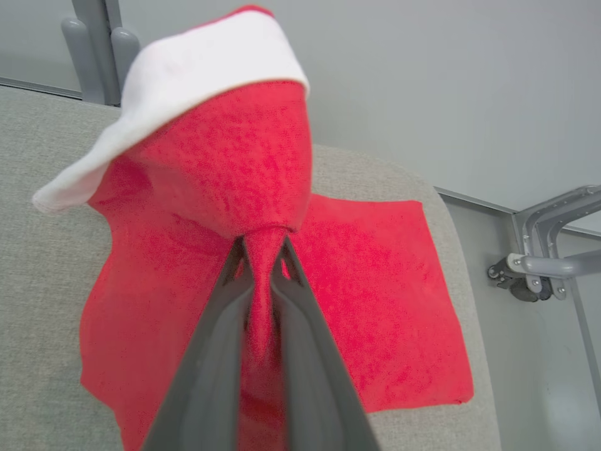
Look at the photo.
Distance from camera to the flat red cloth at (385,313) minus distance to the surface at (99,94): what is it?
-0.26 meters
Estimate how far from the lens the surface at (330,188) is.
0.30 meters
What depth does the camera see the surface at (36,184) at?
0.19 meters
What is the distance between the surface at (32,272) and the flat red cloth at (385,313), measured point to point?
0.24 meters
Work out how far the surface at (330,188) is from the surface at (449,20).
0.32 meters
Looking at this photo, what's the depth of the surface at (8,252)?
0.17 meters
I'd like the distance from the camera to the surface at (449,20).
0.42 meters
